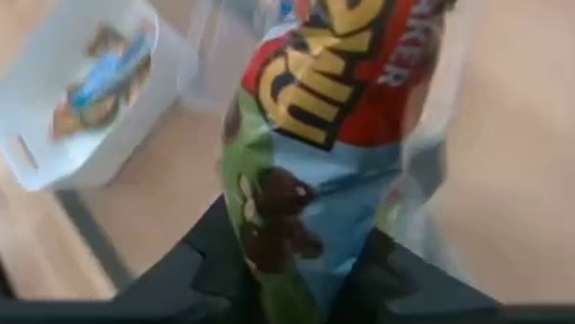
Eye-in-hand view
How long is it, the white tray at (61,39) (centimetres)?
around 21.9 cm

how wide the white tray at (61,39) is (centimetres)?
around 15.3 cm

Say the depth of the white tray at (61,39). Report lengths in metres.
around 0.500 m

